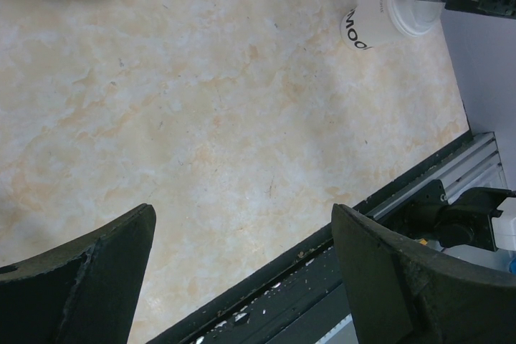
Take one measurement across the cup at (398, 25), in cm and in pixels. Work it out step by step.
Actual size ≈ 13.1 cm
Opposite edges: (341, 25), (433, 25)
Size in pixels = 433 − 341 = 92 px
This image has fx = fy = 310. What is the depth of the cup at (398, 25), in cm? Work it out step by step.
Distance from the camera = focal length × actual size ÷ size in pixels = 310 × 13.1 ÷ 92 = 44.1 cm
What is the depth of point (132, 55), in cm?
36.1
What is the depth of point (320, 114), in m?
0.48
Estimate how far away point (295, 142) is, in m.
0.46
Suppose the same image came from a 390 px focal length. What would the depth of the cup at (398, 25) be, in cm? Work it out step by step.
Distance from the camera = focal length × actual size ÷ size in pixels = 390 × 13.1 ÷ 92 = 55.5 cm
